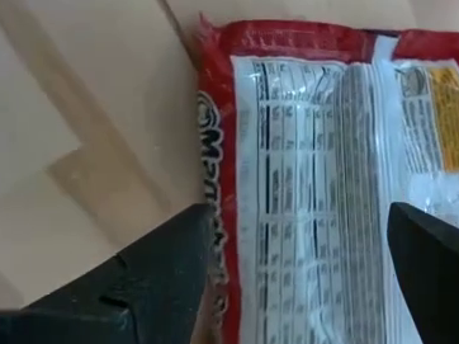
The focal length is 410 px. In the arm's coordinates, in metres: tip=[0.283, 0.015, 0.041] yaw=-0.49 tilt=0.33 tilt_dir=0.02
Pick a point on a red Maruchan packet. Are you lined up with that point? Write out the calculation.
Red Maruchan packet: at (342, 184)
Spot straight below the gripper: (281, 199)
Offset right in the image ≈ 0.022 m
Offset up in the image ≈ 0.003 m
Image right, in the arm's axes = (cos(yaw), sin(yaw)) = (cos(-0.49), sin(-0.49)) = (0.882, -0.471)
Image up, in the arm's axes = (-sin(yaw), cos(yaw)) = (0.471, 0.882)
Move = offset right × image right + offset up × image up = 0.022 × (0.882, -0.471) + 0.003 × (0.471, 0.882) = (0.021, -0.008) m
Goal = tip + move = (0.283, 0.015) + (0.021, -0.008) = (0.304, 0.007) m
Length of the move = √(0.021² + (-0.008)²) = 0.022 m
Lined up (within 0.02 m)? 0.022 ≥ 0.02, so no
